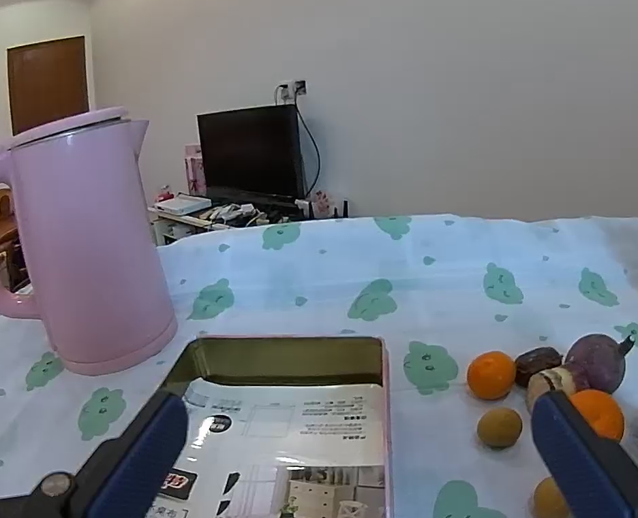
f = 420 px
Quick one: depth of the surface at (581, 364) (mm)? 246
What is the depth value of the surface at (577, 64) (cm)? 105.3
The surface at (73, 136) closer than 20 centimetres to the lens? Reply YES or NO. NO
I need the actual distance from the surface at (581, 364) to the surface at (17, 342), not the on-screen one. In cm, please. 53.8
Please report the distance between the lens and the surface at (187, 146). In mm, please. 2545
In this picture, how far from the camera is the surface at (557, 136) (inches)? 46.7
